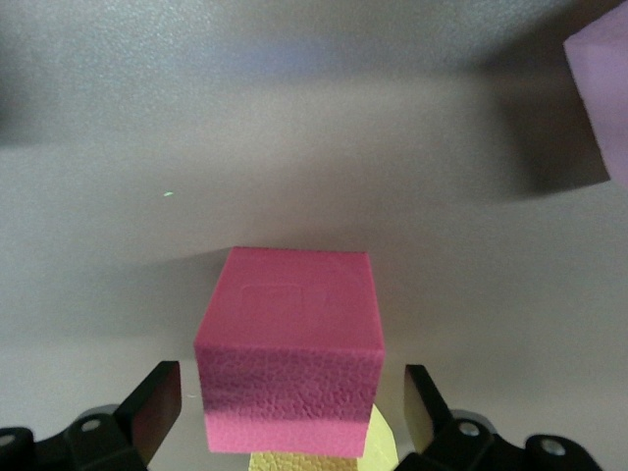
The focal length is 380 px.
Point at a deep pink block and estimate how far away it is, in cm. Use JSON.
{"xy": [289, 340], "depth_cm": 12.2}
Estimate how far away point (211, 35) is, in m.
0.128
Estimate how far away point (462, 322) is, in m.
0.191
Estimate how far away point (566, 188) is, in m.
0.156
